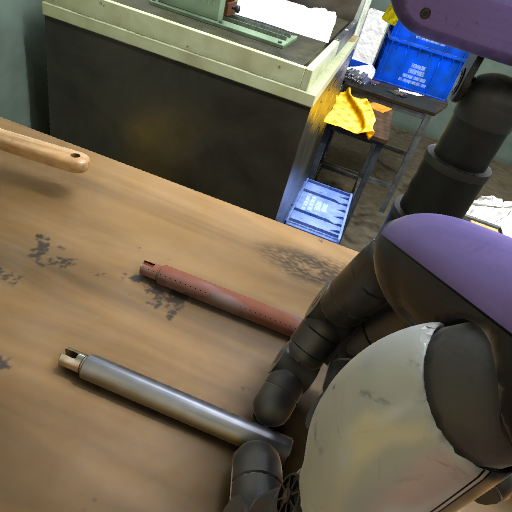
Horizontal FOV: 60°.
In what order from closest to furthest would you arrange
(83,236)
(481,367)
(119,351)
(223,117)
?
1. (481,367)
2. (119,351)
3. (83,236)
4. (223,117)

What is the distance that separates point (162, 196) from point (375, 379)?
0.36 meters

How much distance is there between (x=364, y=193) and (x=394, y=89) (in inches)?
23.63

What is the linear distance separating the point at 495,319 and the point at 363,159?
121.25 inches

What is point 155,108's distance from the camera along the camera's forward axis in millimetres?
1353

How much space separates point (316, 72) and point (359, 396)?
1261mm

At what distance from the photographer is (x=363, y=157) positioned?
3070mm

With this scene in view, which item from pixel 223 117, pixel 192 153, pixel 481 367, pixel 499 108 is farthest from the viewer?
pixel 192 153

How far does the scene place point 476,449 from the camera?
0.369 ft

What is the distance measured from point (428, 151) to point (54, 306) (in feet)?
2.46

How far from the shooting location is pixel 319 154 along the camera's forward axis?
1927 mm

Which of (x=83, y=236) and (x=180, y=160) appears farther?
(x=180, y=160)

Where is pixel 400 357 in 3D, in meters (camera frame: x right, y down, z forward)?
(0.041, 0.029, 0.127)

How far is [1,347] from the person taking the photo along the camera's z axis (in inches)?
10.99

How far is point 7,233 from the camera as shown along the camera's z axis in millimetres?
360

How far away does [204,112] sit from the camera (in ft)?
4.31

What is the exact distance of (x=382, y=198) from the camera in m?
2.64

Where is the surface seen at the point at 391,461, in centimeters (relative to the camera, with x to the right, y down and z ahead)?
(3.8, 5.7, 12.3)

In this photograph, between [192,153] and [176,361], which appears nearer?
[176,361]

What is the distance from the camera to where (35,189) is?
41.4 cm

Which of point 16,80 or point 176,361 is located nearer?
point 176,361

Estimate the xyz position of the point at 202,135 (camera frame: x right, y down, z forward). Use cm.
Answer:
(-16.3, -36.8, 135.6)

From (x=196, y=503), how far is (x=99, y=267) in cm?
19.4
